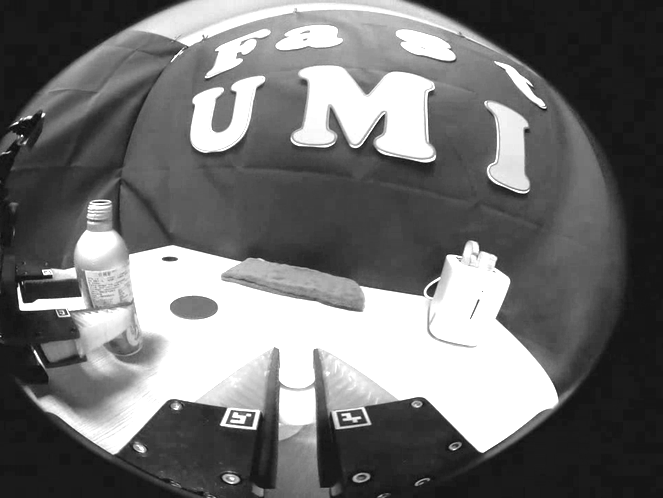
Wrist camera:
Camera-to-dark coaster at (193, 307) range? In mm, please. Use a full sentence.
The depth of the dark coaster at (193, 307) is 348 mm.
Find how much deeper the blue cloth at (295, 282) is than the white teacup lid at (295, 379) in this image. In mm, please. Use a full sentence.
Taking the white teacup lid at (295, 379) as the reference, the blue cloth at (295, 282) is farther away by 421 mm.
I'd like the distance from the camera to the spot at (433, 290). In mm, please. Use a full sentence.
Relative to the camera, the spot at (433, 290) sits at a depth of 598 mm.
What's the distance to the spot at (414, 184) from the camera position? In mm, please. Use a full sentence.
The spot at (414, 184) is at a depth of 496 mm.
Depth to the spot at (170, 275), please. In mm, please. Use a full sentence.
Looking through the camera, the spot at (170, 275) is about 452 mm away.
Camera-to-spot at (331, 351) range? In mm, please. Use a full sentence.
The scene depth at the spot at (331, 351) is 321 mm.
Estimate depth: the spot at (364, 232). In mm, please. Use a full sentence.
The distance from the camera to the spot at (364, 232) is 567 mm.
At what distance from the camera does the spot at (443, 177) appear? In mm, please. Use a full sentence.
In this image, the depth of the spot at (443, 177) is roughly 468 mm.
